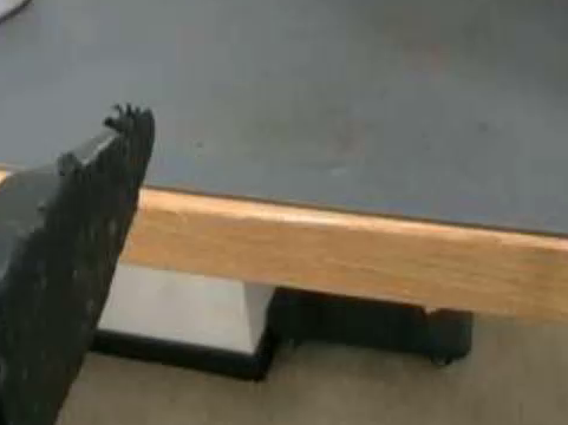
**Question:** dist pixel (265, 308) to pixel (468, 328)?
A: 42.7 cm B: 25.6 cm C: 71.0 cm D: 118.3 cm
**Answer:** A

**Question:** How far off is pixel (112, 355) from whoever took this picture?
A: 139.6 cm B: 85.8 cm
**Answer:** A

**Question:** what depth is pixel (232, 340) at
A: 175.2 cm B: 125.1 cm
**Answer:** B

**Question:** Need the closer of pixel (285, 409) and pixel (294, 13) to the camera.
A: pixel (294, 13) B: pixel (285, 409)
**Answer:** A

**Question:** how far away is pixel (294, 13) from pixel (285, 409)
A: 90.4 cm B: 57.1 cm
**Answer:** A

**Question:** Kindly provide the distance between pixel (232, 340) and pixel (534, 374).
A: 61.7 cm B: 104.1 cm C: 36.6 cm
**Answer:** A

